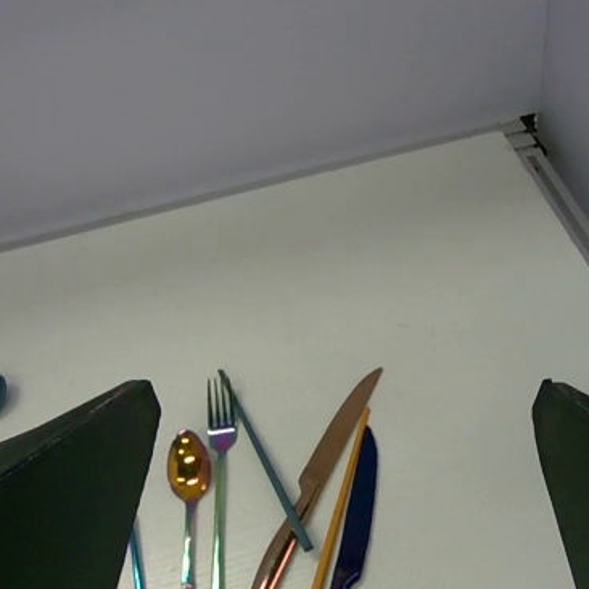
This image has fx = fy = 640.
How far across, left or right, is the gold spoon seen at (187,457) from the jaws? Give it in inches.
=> left by 4.6 in
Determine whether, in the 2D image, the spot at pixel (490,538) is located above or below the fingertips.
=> below
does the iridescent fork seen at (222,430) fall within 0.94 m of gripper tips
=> yes
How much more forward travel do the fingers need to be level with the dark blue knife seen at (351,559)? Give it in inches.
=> 2.7 in
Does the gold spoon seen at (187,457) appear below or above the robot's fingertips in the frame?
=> below
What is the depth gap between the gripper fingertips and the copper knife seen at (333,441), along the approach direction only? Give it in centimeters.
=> 16.0 cm
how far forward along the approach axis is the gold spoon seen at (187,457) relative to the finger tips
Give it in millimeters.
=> 145 mm
